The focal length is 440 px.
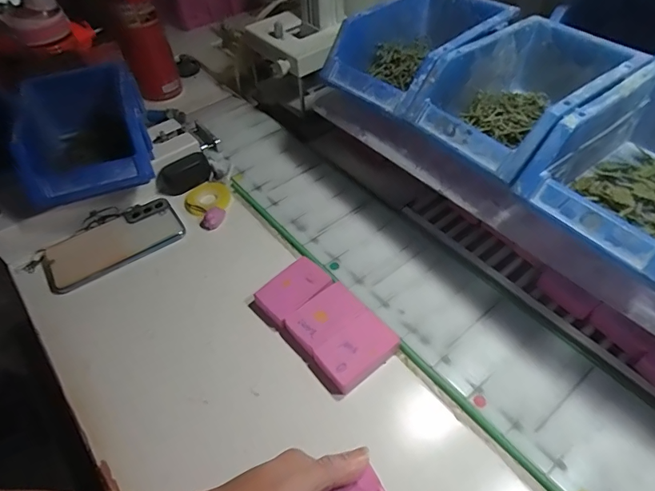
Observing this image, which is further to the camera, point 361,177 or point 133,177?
point 361,177

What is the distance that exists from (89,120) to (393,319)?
0.464m

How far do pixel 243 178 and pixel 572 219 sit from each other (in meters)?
0.381

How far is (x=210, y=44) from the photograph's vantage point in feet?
2.877

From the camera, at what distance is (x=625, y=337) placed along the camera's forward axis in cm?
40.4

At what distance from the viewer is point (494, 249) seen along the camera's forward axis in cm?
48.9

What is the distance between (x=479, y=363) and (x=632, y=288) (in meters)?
0.135

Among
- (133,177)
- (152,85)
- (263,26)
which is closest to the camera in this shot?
(133,177)

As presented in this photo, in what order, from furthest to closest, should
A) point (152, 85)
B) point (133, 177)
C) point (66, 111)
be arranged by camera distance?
point (152, 85) > point (66, 111) > point (133, 177)

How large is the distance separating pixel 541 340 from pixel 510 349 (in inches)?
1.35

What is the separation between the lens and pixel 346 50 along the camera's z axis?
476mm

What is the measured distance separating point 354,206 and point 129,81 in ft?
1.043

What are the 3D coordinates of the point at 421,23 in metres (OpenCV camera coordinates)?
(0.112, -0.264, 0.527)

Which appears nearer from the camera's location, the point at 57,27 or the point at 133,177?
the point at 133,177

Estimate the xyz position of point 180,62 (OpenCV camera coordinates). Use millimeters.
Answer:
(-263, -327, 796)

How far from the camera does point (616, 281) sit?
0.334 meters

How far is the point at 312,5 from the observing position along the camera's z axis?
1.929 feet

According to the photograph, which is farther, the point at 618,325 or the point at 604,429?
the point at 618,325

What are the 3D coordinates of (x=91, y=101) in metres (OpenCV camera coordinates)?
(-0.301, -0.183, 0.568)

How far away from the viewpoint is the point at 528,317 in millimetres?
429

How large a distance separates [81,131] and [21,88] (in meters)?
0.077

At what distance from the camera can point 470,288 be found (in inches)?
17.87

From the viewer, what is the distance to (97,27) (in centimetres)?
73.2
